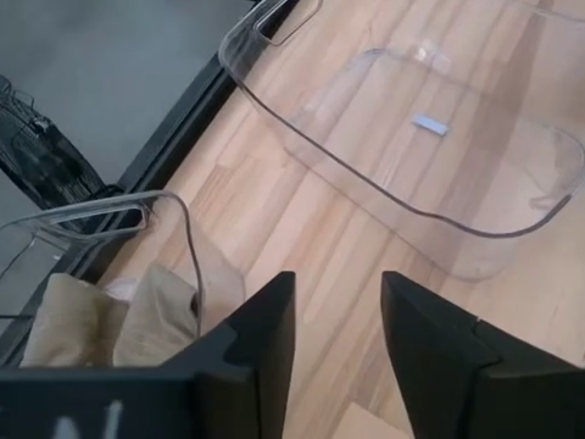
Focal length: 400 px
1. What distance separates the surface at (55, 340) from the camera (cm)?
I'd estimate 26.7 centimeters.
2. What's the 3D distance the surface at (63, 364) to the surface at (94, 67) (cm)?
The distance is about 223.9 centimeters.
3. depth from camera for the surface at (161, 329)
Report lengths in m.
The surface at (161, 329) sits about 0.232 meters away.
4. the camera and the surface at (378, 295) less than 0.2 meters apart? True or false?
false
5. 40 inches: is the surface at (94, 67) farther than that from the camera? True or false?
true
